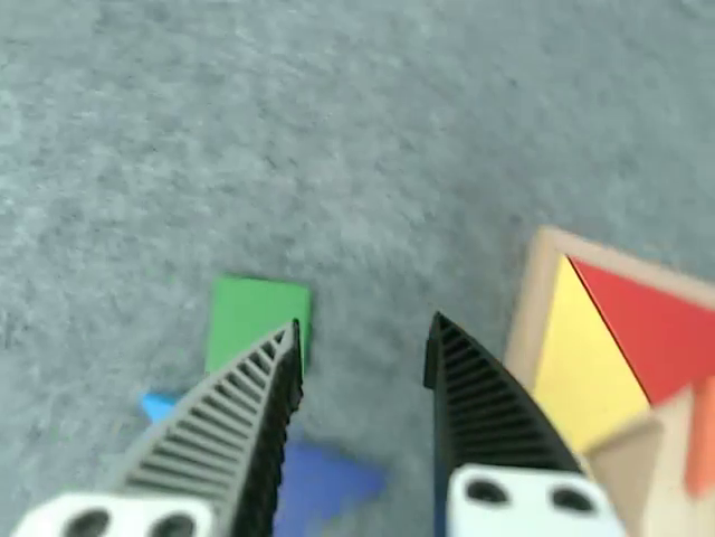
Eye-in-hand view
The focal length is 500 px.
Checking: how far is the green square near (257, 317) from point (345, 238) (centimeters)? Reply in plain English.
The distance separating the green square near (257, 317) and point (345, 238) is roughly 5.0 centimeters.

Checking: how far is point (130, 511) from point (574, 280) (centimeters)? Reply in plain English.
The distance separating point (130, 511) and point (574, 280) is roughly 19.0 centimeters.

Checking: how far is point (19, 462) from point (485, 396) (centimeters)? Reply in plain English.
The distance separating point (19, 462) and point (485, 396) is roughly 16.7 centimeters.

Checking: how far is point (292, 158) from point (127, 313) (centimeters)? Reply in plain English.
The distance separating point (292, 158) and point (127, 313) is roughly 9.1 centimeters.

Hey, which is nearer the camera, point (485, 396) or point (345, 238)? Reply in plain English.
In this photo, of point (485, 396) and point (345, 238), the one closer to the camera is point (485, 396).

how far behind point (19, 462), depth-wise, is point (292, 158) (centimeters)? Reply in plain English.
Behind point (19, 462), at a greater camera distance, sits point (292, 158), by 4.1 centimeters.

